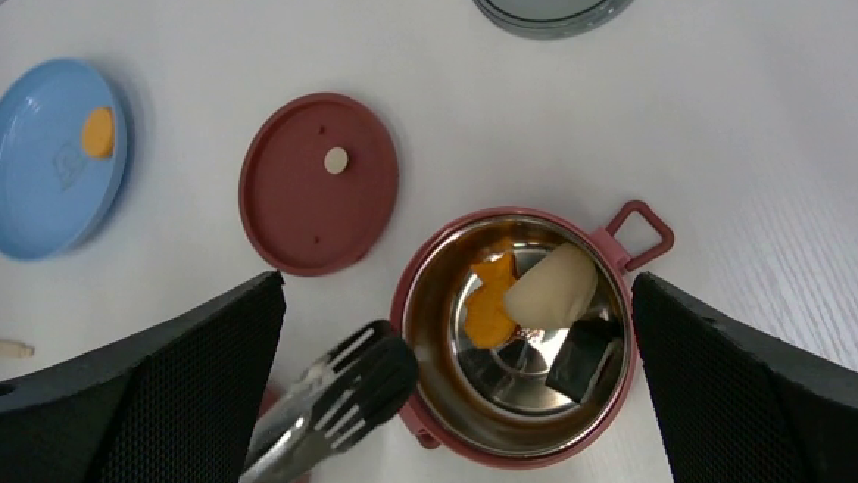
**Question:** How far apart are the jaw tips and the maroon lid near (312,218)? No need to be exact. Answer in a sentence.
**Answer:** I estimate 327 millimeters.

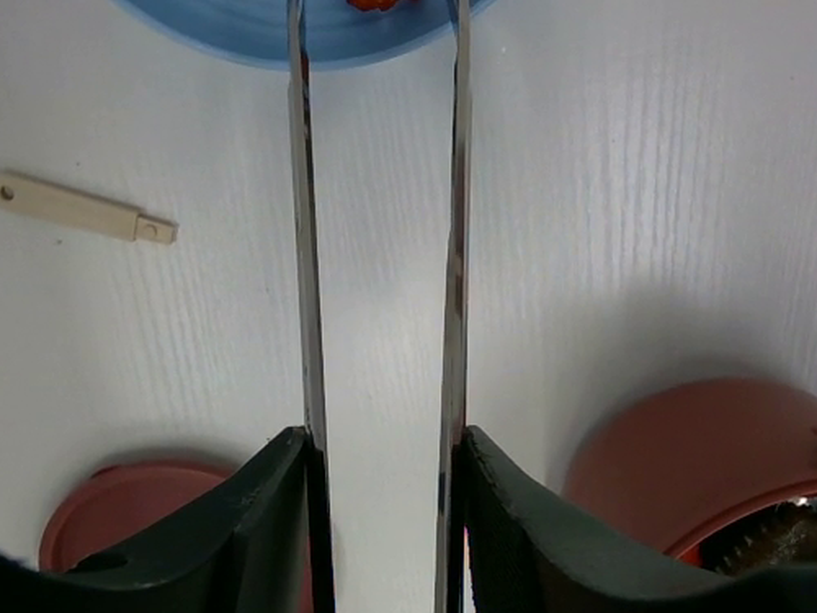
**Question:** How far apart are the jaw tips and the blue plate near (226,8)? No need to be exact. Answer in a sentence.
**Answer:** I estimate 166 millimeters.

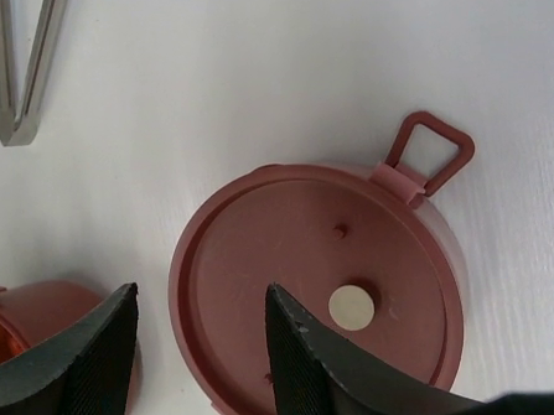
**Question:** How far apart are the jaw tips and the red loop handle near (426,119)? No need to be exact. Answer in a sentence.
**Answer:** I estimate 177 millimeters.

